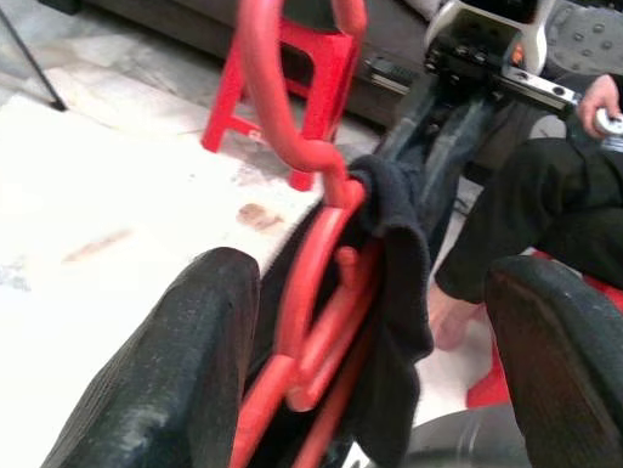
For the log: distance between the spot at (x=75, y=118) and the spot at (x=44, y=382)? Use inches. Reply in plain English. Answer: In the real scene, the spot at (x=75, y=118) and the spot at (x=44, y=382) are separated by 29.3 inches, point to point.
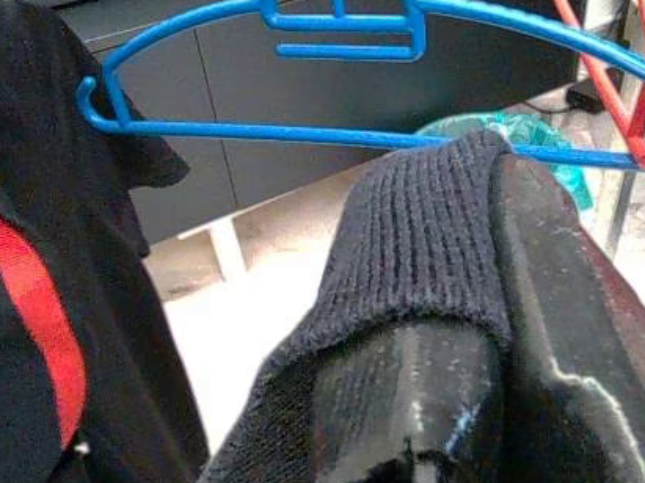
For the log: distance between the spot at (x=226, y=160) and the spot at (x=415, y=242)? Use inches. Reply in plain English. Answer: In the real scene, the spot at (x=226, y=160) and the spot at (x=415, y=242) are separated by 37.7 inches, point to point.
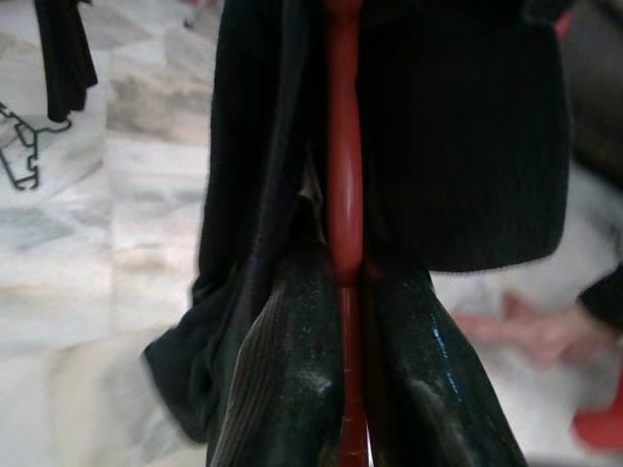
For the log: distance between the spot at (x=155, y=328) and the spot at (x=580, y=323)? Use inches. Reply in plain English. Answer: In the real scene, the spot at (x=155, y=328) and the spot at (x=580, y=323) are separated by 34.4 inches, point to point.
